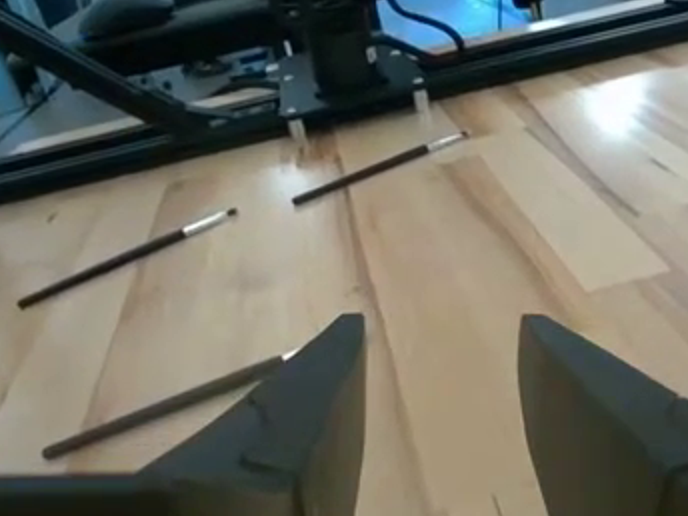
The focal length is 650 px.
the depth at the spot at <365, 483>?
~23.1 cm
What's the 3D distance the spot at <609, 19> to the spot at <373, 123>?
~25.1 cm
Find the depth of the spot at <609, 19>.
~57.8 cm
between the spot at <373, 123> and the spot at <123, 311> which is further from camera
the spot at <373, 123>
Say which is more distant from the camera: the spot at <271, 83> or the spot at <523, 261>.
the spot at <271, 83>
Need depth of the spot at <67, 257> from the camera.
~44.4 cm
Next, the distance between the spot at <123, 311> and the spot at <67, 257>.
~10.1 cm
